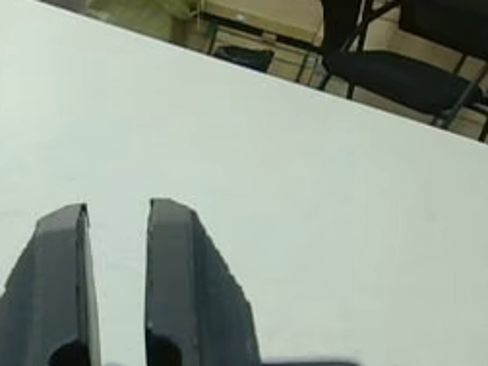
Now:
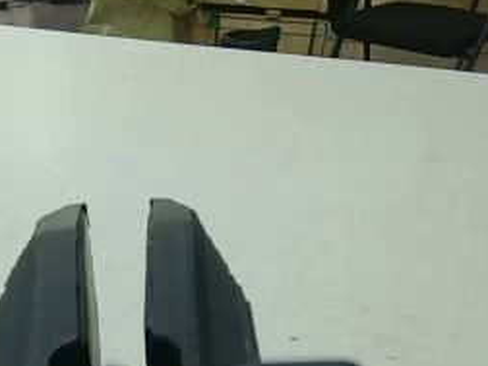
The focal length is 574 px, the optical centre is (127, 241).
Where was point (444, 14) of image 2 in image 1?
[428, 72]
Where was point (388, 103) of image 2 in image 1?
[385, 152]
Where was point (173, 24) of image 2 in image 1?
[172, 26]
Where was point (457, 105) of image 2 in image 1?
[448, 167]
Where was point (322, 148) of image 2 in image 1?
[322, 184]
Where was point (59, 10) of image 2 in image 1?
out of view
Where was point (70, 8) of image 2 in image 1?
out of view
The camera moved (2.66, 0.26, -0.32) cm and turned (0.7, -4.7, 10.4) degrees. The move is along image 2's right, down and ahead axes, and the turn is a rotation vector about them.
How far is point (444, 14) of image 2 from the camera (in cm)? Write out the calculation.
In image 1: (428, 72)
Lens distortion: small
With the camera's turn undone = (428, 72) rotated by (-0.7, 4.7, -10.4) degrees = (452, 14)
Parallax in x = 452 - 444 = 8 px, too small to triangulate
Estimated depth ~ 196.9 cm
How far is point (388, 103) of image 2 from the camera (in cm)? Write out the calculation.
In image 1: (385, 152)
Lens distortion: small
With the camera's turn undone = (385, 152) rotated by (-0.7, 4.7, -10.4) degrees = (422, 105)
Parallax in x = 422 - 388 = 34 px
Pixels from centre = 422 - 127 = 295 px
Depth = (focal length * move right - pixels from centre * move ahead) / parallax = (574 * 2.66 - 295 * (-0.32)) / 34 = (1526.84 - (-94.4)) / 34 = 1621.24 / 34 = 47.7 cm
